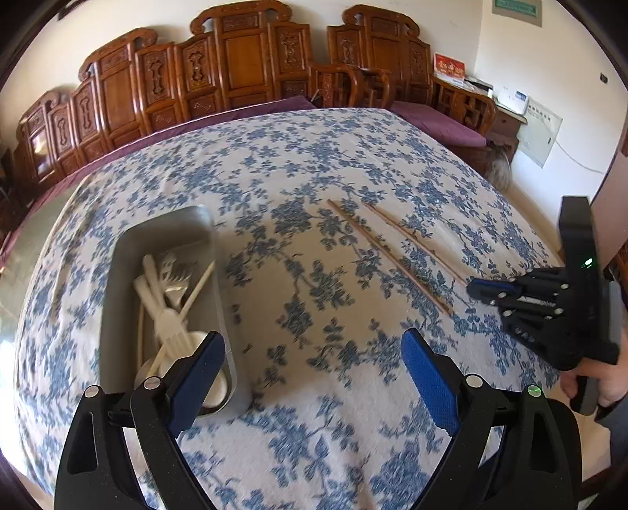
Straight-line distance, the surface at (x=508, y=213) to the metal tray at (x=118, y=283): 0.59 m.
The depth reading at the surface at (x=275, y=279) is 0.24 m.
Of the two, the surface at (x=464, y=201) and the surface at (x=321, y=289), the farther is the surface at (x=464, y=201).
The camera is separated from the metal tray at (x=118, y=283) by 0.19 m.
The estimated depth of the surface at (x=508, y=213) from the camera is 0.33 m.
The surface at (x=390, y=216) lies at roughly 0.30 m from the camera.
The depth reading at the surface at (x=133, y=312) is 0.20 m.
